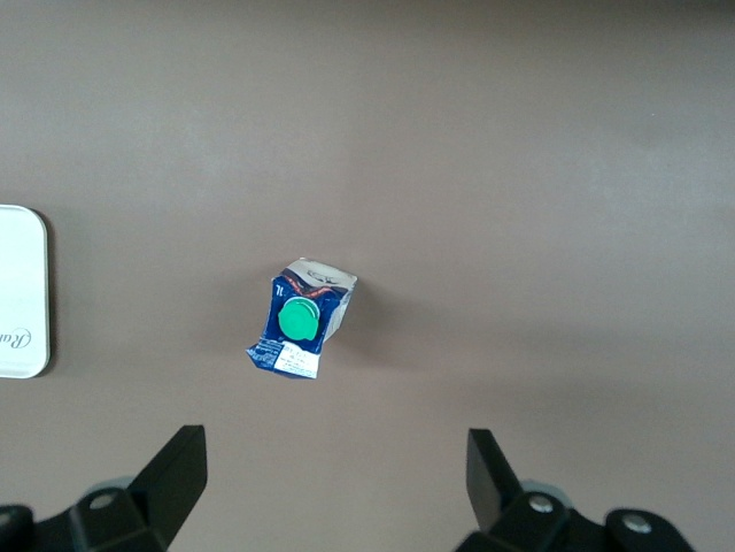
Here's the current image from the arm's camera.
- Euclidean point (464, 96)–point (538, 186) (inches): 5.5
- point (464, 96) depth from viewpoint (inches): 20.5
- point (538, 186) observed depth (inches): 20.9
- point (667, 312) depth (inches): 21.4
- depth of point (396, 63) (inches): 20.4
- point (597, 493) distance to camera (inches): 22.6
- point (319, 60) distance to camera (inches): 20.5
